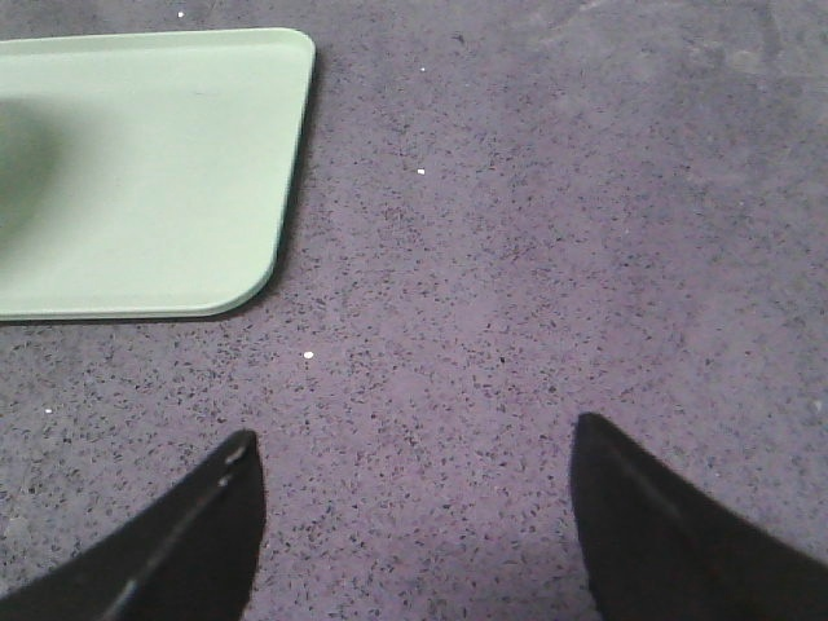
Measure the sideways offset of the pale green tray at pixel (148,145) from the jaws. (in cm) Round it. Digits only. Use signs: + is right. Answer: -18
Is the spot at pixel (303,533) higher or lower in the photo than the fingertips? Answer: lower
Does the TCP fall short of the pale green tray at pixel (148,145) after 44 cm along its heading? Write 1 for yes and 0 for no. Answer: 0
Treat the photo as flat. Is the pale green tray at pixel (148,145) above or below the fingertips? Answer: above
